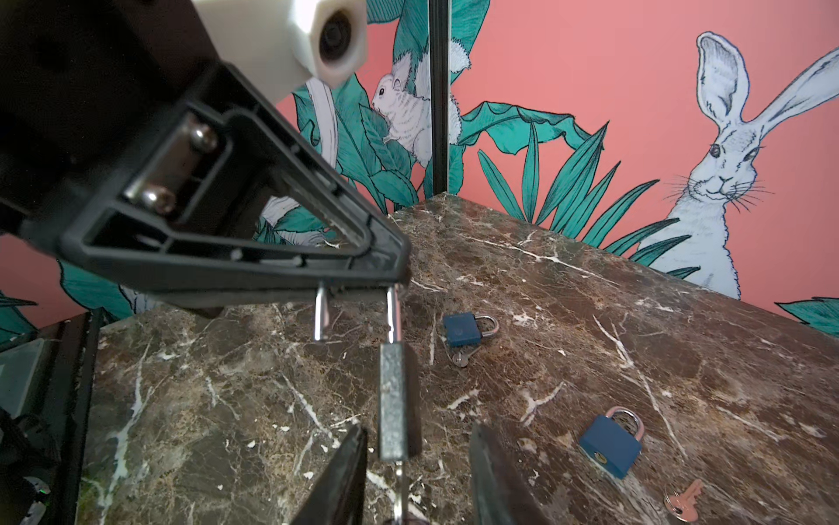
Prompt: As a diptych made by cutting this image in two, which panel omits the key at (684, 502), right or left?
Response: Left.

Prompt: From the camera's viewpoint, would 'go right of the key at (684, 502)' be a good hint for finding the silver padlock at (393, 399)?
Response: No.

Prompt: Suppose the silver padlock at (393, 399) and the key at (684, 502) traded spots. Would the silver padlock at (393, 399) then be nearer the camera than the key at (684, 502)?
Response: No.

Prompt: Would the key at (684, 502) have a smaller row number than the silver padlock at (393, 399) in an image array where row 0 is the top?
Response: No.

